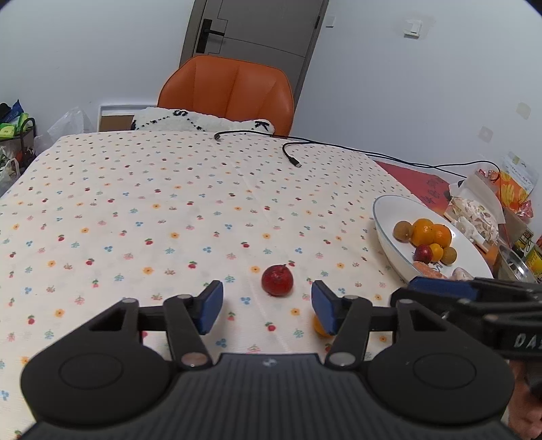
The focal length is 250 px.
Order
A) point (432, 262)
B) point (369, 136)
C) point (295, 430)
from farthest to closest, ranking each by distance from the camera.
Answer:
point (369, 136) > point (432, 262) > point (295, 430)

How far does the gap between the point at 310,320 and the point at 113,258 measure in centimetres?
16.6

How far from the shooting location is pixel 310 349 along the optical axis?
16.2 centimetres

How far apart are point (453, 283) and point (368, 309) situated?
109 millimetres

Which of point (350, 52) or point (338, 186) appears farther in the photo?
point (350, 52)

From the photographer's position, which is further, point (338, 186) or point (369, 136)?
point (369, 136)

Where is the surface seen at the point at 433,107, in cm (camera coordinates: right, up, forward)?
(69.4, 50.2, 81.5)

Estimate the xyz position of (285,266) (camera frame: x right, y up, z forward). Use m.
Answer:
(0.012, -0.032, 0.195)

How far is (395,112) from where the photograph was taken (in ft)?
3.278

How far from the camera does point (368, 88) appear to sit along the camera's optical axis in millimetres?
1125

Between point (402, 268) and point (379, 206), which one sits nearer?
point (402, 268)

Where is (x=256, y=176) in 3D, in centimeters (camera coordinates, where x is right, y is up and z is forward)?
(-1.8, 7.2, 35.6)

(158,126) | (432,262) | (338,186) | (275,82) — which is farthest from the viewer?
(275,82)

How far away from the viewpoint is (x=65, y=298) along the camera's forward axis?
0.133m

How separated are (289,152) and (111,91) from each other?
142.7 centimetres

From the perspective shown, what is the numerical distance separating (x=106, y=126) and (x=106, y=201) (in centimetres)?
141.3

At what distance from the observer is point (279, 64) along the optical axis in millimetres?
1494

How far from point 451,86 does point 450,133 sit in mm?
211

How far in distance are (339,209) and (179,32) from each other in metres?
1.536

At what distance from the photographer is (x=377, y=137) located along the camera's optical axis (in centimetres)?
112.4

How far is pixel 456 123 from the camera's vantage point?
2.399 ft

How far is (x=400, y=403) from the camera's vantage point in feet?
0.126

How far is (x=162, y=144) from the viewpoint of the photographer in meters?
0.376
